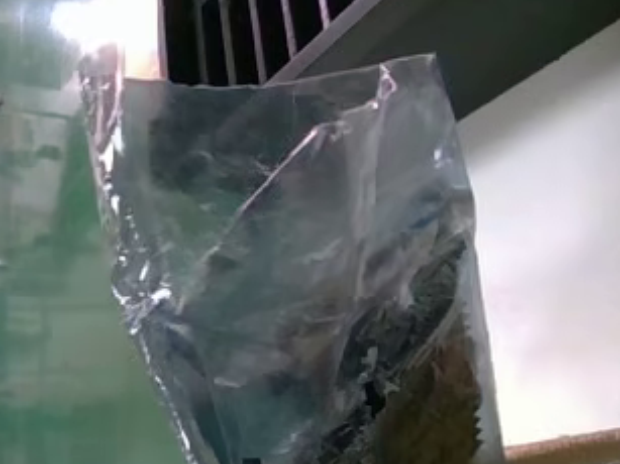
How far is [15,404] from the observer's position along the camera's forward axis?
158.85 inches

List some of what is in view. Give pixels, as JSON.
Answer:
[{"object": "bag", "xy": [316, 263]}]

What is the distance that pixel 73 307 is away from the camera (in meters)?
3.447

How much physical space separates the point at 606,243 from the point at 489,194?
94 millimetres

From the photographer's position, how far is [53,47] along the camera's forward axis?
3987 millimetres

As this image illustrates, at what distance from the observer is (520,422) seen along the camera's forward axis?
50.5 centimetres

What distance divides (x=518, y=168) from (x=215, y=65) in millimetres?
246

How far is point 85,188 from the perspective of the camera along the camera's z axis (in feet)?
11.307

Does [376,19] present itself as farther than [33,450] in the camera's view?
No

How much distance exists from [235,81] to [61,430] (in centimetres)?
317.0

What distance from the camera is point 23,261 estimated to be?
4151 mm

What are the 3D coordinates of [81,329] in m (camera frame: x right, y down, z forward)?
(-0.977, 0.420, 3.324)

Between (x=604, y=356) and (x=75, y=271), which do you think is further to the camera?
(x=75, y=271)

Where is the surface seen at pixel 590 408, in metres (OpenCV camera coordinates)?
(0.155, 0.098, 0.468)

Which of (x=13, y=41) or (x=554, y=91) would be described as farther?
(x=13, y=41)

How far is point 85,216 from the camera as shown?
11.214 feet

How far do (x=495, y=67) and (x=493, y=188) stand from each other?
0.081m

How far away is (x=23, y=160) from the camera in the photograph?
4.317 m
